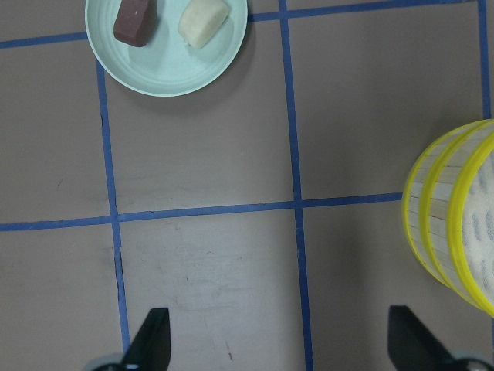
how much distance between gripper fingers and the pale green plate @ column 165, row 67
Tell me briefly. Answer: 37.9 centimeters, roughly.
